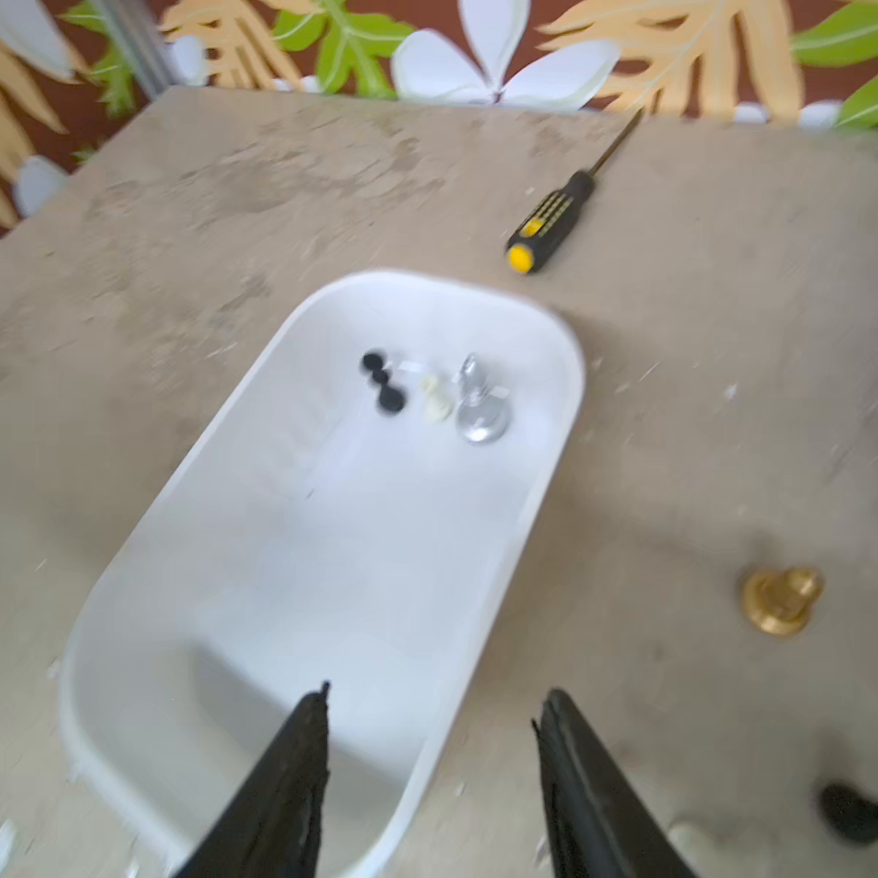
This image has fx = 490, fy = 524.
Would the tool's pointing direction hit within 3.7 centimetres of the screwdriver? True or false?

False

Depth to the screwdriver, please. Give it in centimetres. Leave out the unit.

31.9

